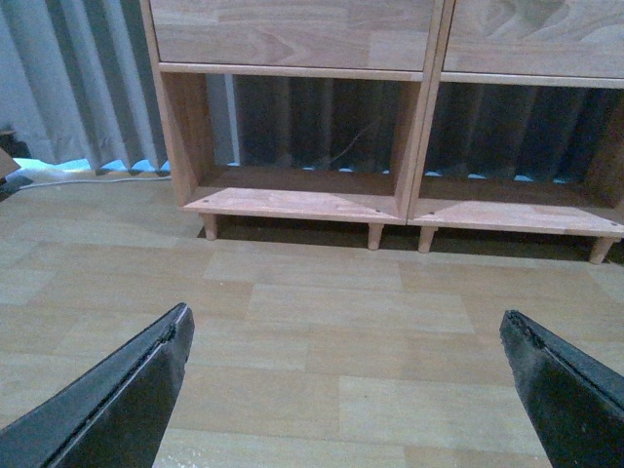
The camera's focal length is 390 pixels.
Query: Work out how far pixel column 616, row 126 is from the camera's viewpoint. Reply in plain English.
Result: Approximately 104.6 cm.
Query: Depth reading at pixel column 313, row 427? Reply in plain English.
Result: 63.2 cm.
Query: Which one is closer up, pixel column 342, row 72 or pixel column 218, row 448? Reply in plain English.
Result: Going with pixel column 218, row 448.
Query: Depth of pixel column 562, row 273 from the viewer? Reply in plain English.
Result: 97.6 cm or so.
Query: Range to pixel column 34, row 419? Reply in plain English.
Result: The depth is 6.3 cm.
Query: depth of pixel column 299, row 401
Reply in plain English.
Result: Looks like 67.4 cm.
